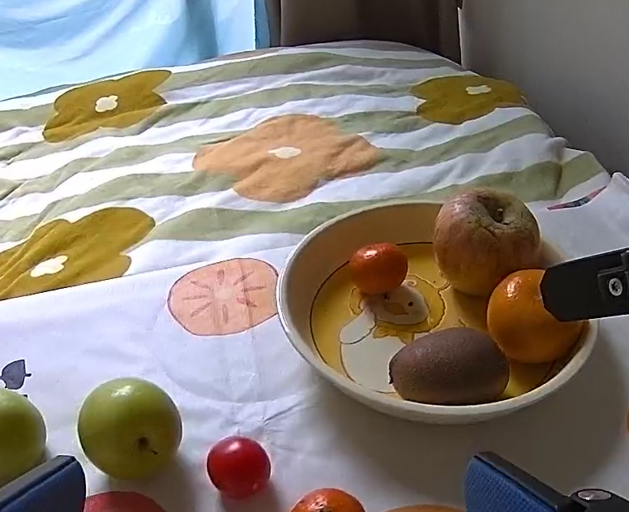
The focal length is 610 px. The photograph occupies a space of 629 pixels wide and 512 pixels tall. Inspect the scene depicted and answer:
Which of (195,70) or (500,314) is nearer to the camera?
(500,314)

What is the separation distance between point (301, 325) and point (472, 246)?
114 mm

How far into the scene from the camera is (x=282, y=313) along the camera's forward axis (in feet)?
1.132

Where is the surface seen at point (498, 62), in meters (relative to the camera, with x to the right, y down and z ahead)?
(0.451, -0.479, 1.381)

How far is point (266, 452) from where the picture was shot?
0.287m

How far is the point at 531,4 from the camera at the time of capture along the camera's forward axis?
3.893 feet

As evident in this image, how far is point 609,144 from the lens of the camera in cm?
106.5

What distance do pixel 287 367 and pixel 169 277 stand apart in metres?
0.131

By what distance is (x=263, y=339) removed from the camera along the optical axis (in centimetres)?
37.8

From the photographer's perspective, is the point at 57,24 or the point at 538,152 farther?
the point at 57,24

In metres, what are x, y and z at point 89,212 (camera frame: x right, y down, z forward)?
(-0.325, -0.067, 0.836)

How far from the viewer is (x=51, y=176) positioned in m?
0.980

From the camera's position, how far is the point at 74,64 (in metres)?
1.497

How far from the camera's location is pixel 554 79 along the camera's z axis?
3.885 ft

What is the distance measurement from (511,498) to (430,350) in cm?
19.6

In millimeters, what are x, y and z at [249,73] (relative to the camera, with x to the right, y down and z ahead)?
(-132, -383, 1222)

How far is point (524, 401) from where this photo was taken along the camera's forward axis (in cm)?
28.5

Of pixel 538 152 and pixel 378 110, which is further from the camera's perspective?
pixel 378 110

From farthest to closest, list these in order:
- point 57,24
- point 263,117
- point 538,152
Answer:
point 57,24 > point 263,117 > point 538,152

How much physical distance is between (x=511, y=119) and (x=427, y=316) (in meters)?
0.699

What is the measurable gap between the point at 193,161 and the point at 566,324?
74.3cm

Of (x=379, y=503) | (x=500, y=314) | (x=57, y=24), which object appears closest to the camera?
(x=379, y=503)

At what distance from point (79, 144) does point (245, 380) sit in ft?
2.824
